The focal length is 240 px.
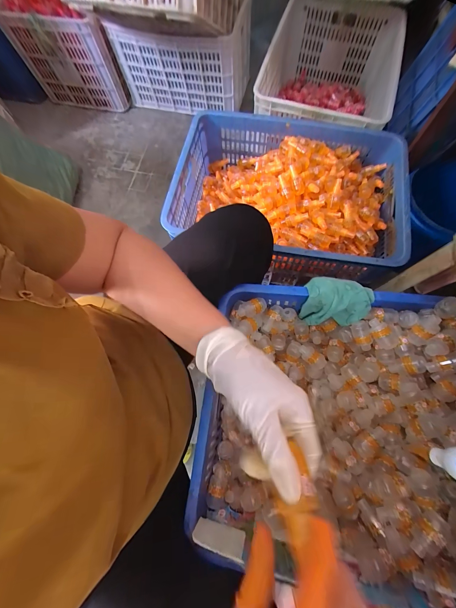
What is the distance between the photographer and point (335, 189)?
24.17 inches

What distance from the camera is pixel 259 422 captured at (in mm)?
185

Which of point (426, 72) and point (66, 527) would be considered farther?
point (426, 72)

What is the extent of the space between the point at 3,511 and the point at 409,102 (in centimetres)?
132.8

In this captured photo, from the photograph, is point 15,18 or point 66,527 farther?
point 15,18

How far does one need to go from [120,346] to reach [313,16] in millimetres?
1383

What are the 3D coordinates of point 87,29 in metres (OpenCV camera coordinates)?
(-0.498, -0.980, 0.879)

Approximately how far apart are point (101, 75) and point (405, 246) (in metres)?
1.296

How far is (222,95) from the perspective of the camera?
1.032 metres

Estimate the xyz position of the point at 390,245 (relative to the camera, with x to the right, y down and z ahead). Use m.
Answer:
(0.426, -0.153, 0.617)

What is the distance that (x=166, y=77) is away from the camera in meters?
0.994

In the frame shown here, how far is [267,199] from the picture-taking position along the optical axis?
65.4 cm

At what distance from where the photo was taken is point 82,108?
1146mm

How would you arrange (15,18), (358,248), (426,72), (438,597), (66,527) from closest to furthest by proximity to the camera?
(66,527) < (438,597) < (358,248) < (426,72) < (15,18)

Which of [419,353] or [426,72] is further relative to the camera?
[426,72]

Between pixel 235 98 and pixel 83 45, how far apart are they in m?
0.667

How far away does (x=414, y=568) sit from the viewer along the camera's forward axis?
11.79 inches

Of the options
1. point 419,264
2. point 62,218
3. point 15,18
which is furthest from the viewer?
point 15,18

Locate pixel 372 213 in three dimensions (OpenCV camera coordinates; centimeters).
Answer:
(37.8, -23.7, 61.7)

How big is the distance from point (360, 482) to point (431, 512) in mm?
91

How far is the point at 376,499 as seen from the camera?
0.365 meters

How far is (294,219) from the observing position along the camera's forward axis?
0.636 metres

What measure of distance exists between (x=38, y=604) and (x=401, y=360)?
0.509 meters
